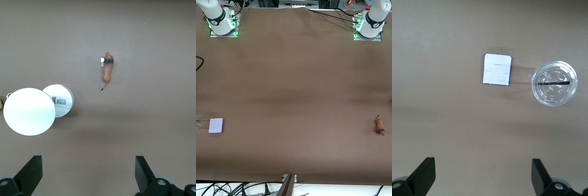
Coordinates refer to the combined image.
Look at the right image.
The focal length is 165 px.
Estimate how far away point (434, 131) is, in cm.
52.2
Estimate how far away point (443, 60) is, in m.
0.48
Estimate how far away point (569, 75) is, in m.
0.35
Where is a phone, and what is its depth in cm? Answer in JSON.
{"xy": [497, 69], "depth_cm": 46.8}
